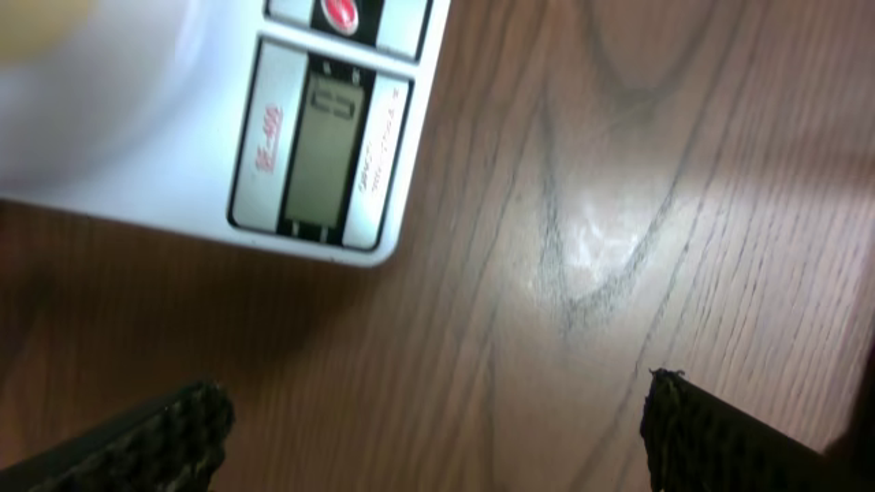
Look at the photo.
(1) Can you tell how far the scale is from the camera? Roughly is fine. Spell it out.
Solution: Six inches
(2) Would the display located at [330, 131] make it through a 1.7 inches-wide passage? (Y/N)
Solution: Y
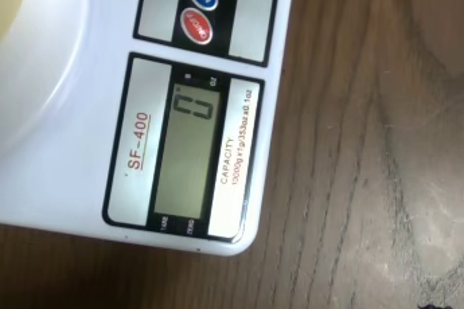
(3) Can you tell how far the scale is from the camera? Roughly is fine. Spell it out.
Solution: Seven inches
